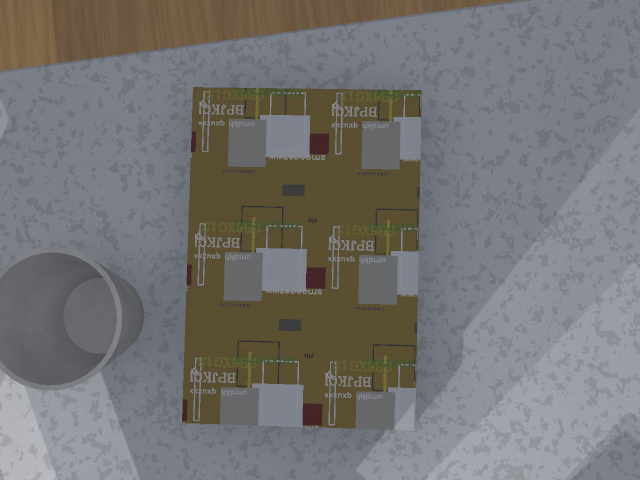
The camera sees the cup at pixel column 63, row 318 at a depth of 65.5cm.
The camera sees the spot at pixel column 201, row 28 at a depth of 130.4cm.
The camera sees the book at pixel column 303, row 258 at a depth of 62.7cm.
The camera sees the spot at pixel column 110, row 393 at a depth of 65.5cm.
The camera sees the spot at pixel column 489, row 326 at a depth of 64.5cm.
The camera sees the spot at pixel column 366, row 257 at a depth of 62.5cm.
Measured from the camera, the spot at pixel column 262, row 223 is 63.0cm away.
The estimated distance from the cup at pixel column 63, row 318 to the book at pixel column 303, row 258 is 16.8cm.
